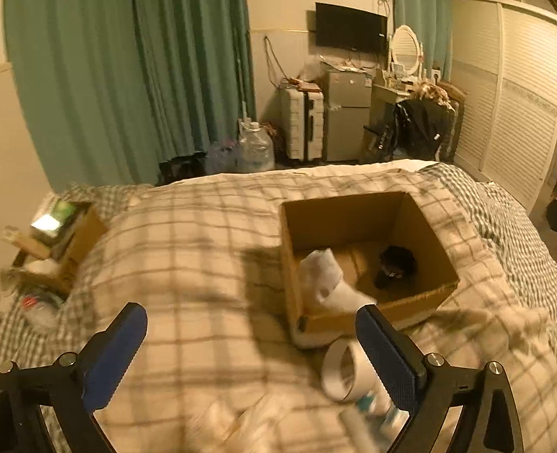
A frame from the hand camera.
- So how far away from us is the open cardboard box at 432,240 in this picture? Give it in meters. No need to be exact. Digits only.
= 0.33
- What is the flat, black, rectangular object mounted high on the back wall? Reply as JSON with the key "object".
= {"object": "television"}
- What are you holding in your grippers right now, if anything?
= Nothing
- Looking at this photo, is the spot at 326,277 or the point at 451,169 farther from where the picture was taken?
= point at 451,169
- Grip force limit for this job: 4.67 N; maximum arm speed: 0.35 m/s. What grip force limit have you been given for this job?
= 4.67 N
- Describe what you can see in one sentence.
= Two open black gripper arms reach over a bed with a plaid cover, where an open cardboard box and other small items lie, with green curtains, a suitcase, a small fridge and a wall-mounted television in the background.
